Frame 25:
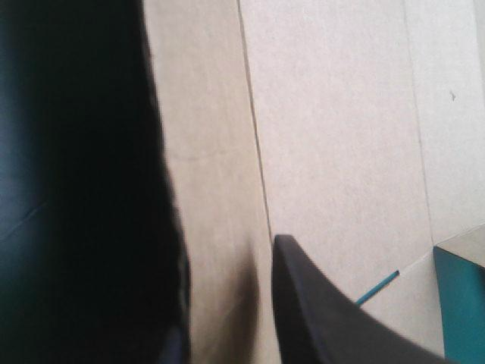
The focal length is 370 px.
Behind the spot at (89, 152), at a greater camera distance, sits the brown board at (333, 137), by 9.0 cm.
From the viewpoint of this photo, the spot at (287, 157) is 18.9 cm away.
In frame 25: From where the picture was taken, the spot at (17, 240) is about 10.8 cm away.
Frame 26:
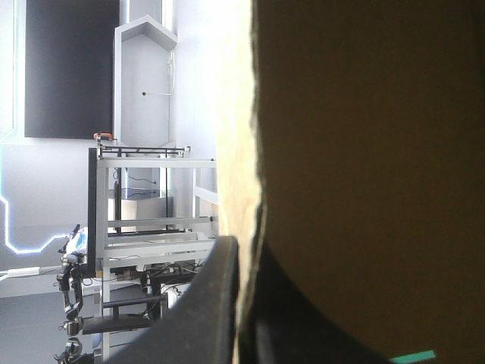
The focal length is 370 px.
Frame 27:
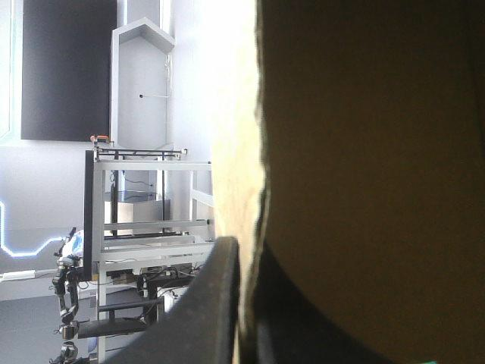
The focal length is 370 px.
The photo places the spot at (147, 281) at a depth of 241.8 cm.
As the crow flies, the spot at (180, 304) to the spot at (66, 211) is 432.2 cm.
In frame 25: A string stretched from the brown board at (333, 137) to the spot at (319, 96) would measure 2.4 cm.
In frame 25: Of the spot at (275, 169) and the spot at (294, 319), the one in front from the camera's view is the spot at (294, 319).
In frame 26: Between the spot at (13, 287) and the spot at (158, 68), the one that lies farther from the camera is the spot at (158, 68).
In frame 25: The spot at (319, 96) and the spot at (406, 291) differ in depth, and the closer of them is the spot at (319, 96).
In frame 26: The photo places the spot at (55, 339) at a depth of 316.8 cm.
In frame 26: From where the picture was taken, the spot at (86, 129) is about 404.1 cm away.
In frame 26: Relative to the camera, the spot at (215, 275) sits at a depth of 9.0 cm.
